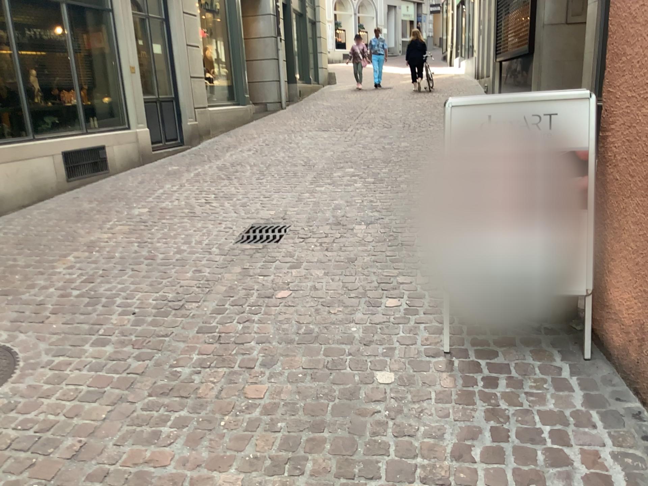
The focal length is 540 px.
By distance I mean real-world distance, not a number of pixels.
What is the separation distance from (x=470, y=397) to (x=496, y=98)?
1.28 metres

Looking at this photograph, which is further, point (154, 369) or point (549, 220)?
point (154, 369)

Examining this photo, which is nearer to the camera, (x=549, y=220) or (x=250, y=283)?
(x=549, y=220)

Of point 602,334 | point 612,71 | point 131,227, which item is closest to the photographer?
point 612,71

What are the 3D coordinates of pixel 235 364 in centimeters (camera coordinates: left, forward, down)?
(40, 257, 58)

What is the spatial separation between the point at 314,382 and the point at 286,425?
296 millimetres

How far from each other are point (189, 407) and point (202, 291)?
1.16 metres

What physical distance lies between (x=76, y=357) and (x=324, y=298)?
1353 millimetres

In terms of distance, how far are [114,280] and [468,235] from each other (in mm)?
2358

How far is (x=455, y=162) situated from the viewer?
244cm

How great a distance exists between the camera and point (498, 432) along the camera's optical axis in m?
1.97

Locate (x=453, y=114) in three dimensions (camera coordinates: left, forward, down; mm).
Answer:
(-616, 2455, -592)

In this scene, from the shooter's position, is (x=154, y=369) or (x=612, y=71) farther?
(x=154, y=369)

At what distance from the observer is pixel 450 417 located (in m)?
2.07

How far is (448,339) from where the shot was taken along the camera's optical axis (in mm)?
2596

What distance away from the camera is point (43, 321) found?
122 inches

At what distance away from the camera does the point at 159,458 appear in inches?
79.3

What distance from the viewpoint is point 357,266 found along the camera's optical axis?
11.7ft

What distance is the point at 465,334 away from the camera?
8.59ft

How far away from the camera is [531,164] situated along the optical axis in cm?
237

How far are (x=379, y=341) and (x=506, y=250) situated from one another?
74 cm

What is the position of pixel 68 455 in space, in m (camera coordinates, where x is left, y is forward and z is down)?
(0.97, 2.07, 0.82)

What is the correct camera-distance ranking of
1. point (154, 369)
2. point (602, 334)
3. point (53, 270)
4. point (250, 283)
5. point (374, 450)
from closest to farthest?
point (374, 450), point (602, 334), point (154, 369), point (250, 283), point (53, 270)
